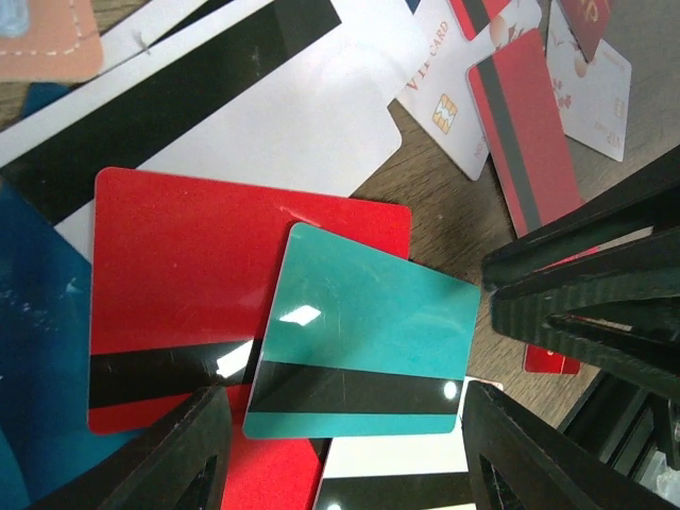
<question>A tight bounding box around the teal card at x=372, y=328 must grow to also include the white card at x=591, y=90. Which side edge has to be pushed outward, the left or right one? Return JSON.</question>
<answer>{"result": "right"}</answer>
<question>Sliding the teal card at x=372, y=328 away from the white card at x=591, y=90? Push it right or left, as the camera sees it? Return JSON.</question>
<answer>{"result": "left"}</answer>
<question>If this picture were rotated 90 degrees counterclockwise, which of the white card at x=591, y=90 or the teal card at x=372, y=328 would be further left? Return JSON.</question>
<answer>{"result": "the white card"}</answer>
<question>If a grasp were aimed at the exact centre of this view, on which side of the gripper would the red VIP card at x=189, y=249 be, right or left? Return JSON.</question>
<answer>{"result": "left"}</answer>
